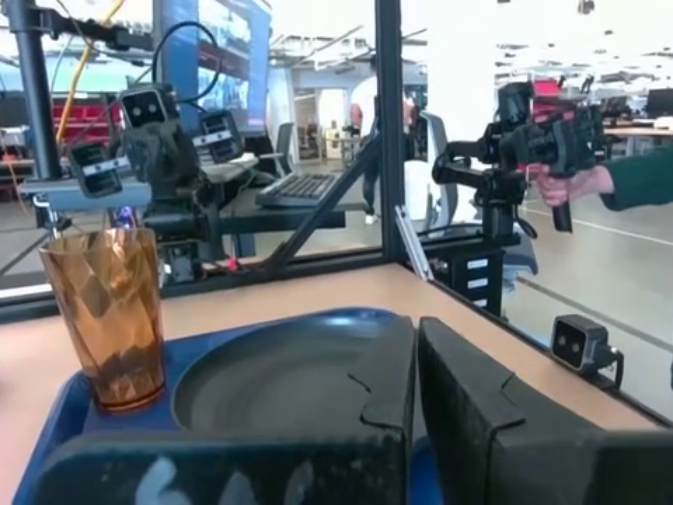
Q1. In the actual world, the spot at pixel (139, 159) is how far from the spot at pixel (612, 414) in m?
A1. 0.565

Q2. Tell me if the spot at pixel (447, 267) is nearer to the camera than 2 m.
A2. yes

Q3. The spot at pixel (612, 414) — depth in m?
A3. 0.385

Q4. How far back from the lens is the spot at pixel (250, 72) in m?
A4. 1.425

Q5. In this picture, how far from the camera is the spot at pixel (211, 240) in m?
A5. 0.872

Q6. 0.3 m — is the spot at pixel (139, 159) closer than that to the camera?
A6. no

